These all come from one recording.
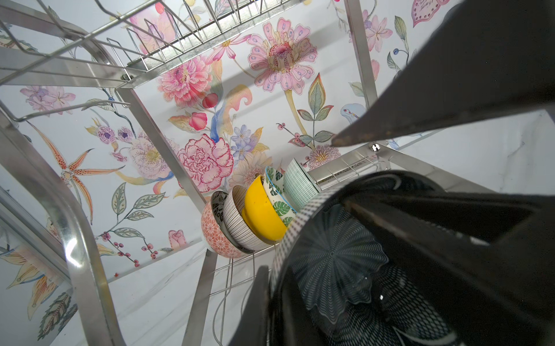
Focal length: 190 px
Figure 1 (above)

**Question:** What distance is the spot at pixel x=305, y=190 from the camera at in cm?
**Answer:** 27.4

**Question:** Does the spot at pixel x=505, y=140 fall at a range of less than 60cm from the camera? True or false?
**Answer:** True

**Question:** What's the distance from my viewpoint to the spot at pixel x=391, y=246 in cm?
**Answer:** 6.1

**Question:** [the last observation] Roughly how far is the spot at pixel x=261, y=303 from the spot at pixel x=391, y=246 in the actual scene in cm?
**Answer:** 4.8

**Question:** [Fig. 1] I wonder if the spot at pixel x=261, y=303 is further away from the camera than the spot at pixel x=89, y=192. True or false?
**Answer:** False

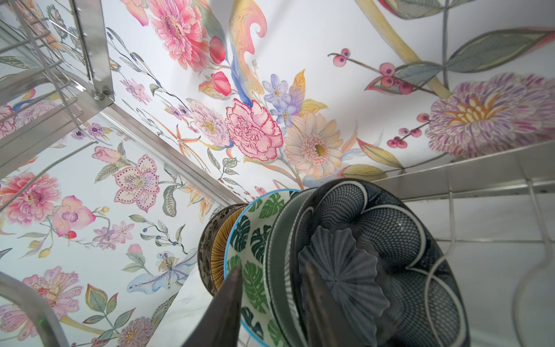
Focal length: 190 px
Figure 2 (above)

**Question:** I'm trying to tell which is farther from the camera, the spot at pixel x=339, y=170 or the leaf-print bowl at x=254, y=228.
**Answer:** spot at pixel x=339, y=170

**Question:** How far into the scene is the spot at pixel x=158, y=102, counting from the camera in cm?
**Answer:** 46.4

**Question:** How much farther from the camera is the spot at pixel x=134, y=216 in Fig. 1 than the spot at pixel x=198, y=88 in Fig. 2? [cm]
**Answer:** 16.2

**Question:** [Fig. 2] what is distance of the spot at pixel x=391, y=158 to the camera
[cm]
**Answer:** 25.3

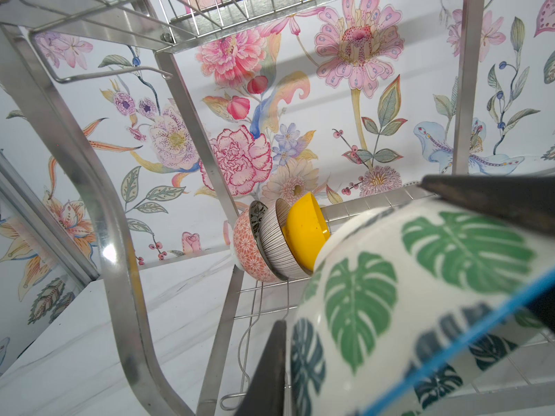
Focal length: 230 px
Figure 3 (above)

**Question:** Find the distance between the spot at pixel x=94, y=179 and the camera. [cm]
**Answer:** 16.3

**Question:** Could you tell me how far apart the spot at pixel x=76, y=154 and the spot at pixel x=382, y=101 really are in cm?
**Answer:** 44.5

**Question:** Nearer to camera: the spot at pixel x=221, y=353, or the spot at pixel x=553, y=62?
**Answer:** spot at pixel x=221, y=353

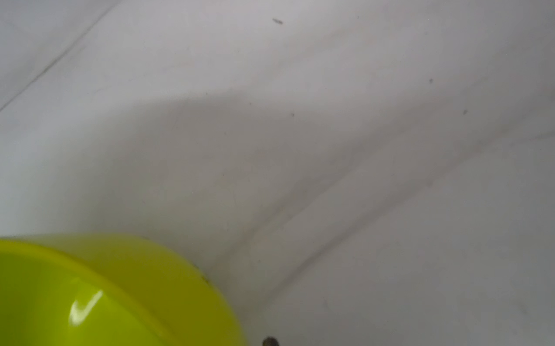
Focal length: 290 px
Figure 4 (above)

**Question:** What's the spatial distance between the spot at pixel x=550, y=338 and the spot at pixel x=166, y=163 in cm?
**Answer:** 14.9

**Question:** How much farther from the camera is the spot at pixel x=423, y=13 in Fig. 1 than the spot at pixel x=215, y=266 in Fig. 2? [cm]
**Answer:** 21.1

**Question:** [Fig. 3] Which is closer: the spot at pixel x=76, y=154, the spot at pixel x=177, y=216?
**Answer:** spot at pixel x=76, y=154

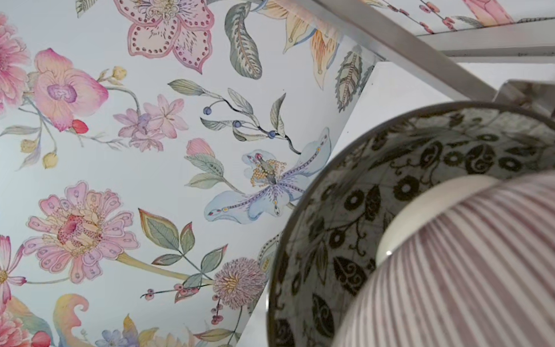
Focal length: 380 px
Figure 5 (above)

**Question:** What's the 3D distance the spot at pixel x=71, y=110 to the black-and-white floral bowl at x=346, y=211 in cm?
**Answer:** 57.0

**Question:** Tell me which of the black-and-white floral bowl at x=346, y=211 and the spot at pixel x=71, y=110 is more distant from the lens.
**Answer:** spot at pixel x=71, y=110

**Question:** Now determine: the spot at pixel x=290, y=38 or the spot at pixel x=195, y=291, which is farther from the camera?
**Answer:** spot at pixel x=195, y=291

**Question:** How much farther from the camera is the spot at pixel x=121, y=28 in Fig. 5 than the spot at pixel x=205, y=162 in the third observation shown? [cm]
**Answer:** 22.6

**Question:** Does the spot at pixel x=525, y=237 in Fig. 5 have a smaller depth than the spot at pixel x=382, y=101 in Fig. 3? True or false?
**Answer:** True

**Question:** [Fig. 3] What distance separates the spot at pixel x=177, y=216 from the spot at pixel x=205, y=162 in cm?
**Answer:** 24.2

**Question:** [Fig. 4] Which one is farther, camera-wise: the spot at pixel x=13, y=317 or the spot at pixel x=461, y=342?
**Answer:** spot at pixel x=461, y=342

